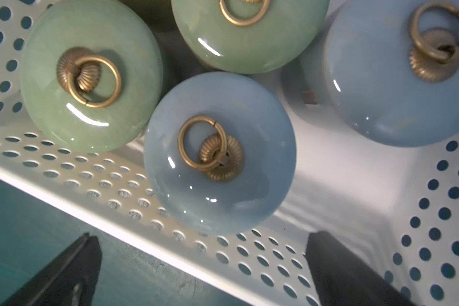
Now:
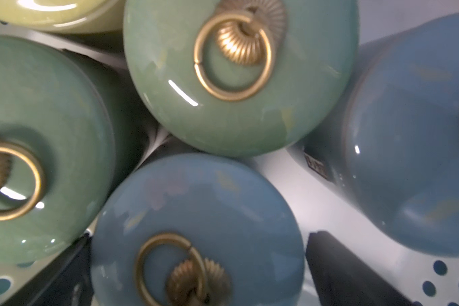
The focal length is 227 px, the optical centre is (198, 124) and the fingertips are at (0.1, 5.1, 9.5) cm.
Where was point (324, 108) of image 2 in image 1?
[307, 35]
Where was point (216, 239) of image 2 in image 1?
[232, 121]
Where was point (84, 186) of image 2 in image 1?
[144, 93]
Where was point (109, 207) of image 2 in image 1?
[159, 107]
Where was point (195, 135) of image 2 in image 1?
[218, 54]
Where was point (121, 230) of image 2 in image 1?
[168, 116]
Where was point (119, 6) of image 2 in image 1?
out of view
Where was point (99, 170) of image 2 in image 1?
[153, 83]
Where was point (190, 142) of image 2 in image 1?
[214, 63]
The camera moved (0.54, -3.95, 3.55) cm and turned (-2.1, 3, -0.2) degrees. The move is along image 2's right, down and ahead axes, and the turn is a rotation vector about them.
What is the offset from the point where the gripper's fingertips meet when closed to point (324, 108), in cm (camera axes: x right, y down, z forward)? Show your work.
Same point in image 1: (307, 35)
Lens distortion: small, but non-square pixels can throw off triangulation
Depth by eye ≈ 7.7 cm
Right of the camera = (x − centre x) × depth ÷ focal length = (324 − 198) × 7.7 ÷ 227 = 4.3 cm
Down from the camera = (y − centre y) × depth ÷ focal length = (108 − 124) × 7.7 ÷ 227 = -0.5 cm
Offset = (right, down, depth) − fingertips = (4.3, -0.5, 7.7) − (0.1, 5.1, 9.5) = (4.2, -5.6, -1.8) cm
Between the fingers? no
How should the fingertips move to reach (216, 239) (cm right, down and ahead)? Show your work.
Same point in image 1: (232, 121)
Lens distortion: small
With the camera's turn undone = (232, 121) rotated by (2.1, -3, 0.2) degrees = (220, 113)
Parallax in y = 113 − 239 = -126 px
Pixels from centre = 113 − 124 = -11 px
Depth = (focal length × move down − pixels from centre × move ahead) ÷ parallax = (227 × (-3.95) − (-11) × 3.55) ÷ (-126) = (-896.65 − (-39.05)) ÷ (-126) = -857.6 ÷ (-126) = 6.8 cm
Right of the camera ≈ 0.5 cm
Down from the camera ≈ 3.2 cm
Offset = (right, down, depth) − fingertips = (0.5, 3.2, 6.8) − (0.1, 5.1, 9.5) = (0.4, -1.9, -2.7) cm
Between the fingers? no
